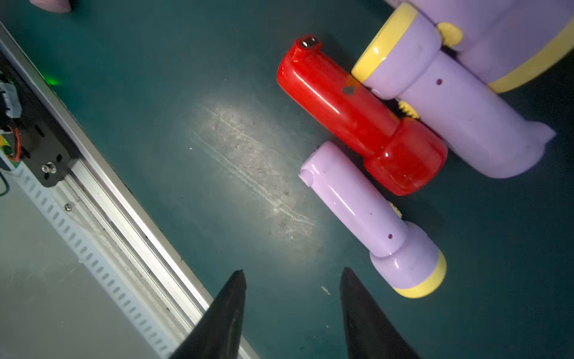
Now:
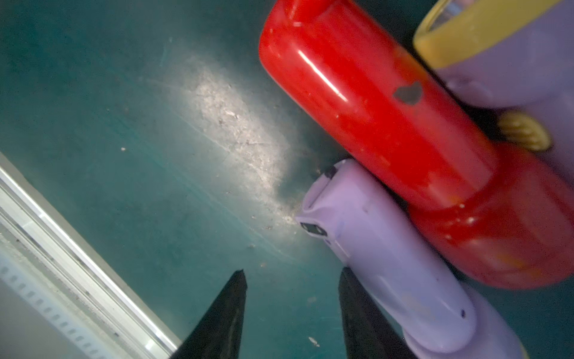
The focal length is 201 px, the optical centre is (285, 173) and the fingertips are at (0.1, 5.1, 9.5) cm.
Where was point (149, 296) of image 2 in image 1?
[197, 266]
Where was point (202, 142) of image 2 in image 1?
[241, 138]
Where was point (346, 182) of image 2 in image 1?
[321, 151]
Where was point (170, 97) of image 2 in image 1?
[222, 112]
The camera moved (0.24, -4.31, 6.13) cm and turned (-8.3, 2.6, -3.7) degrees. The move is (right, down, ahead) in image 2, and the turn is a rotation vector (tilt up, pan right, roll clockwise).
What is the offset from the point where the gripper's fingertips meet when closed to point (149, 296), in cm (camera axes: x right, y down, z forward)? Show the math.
In image 1: (197, 266)
Lens distortion: small
Without the rotation = (197, 266) rotated by (8.3, -2.6, 3.7) degrees = (186, 228)
Parallax in y = 228 − 296 = -68 px
Pixels from centre = 228 − 173 = 55 px
Depth = (focal length × move down − pixels from centre × move ahead) ÷ parallax = (201 × (-4.31) − 55 × 6.13) ÷ (-68) = (-866.31 − 337.15) ÷ (-68) = -1203.46 ÷ (-68) = 17.7 cm
Right of the camera ≈ -12.1 cm
Down from the camera ≈ 10.1 cm
From the fingertips = (right, down, depth) − fingertips = (-12.1, 10.1, 17.7) − (0.1, 5.1, 9.5) = (-12.2, 5.0, 8.2) cm
Is that point where the fingertips would close? no
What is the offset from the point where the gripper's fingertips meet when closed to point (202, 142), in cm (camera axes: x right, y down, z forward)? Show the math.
In image 1: (241, 138)
Lens distortion: small
Without the rotation = (241, 138) rotated by (8.3, -2.6, 3.7) degrees = (233, 103)
Parallax in y = 103 − 142 = -39 px
Pixels from centre = 103 − 173 = -70 px
Depth = (focal length × move down − pixels from centre × move ahead) ÷ parallax = (201 × (-4.31) − (-70) × 6.13) ÷ (-39) = (-866.31 − (-429.1)) ÷ (-39) = -437.21 ÷ (-39) = 11.2 cm
Right of the camera = (x − centre x) × depth ÷ focal length = (202 − 285) × 11.2 ÷ 201 = -4.6 cm
Down from the camera = (y − centre y) × depth ÷ focal length = (142 − 173) × 11.2 ÷ 201 = -1.7 cm
From the fingertips = (right, down, depth) − fingertips = (-4.6, -1.7, 11.2) − (0.1, 5.1, 9.5) = (-4.7, -6.8, 1.7) cm
Is that point where the fingertips would close? no
